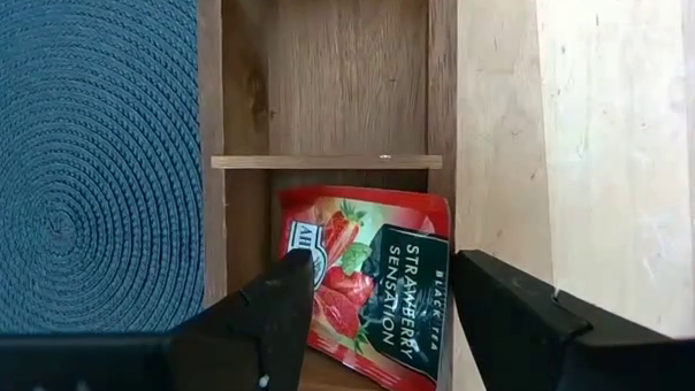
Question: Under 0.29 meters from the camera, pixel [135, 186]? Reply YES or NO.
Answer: YES

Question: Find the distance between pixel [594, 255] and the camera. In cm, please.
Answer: That's 15.2 centimeters.

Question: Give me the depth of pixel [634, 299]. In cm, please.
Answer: About 14.9 centimeters.

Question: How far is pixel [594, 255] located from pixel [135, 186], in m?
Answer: My estimate is 0.226 meters.

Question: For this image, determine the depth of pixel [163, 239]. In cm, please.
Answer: Its depth is about 19.7 centimeters.

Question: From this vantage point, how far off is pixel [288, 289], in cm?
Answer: About 7.5 centimeters from the camera.

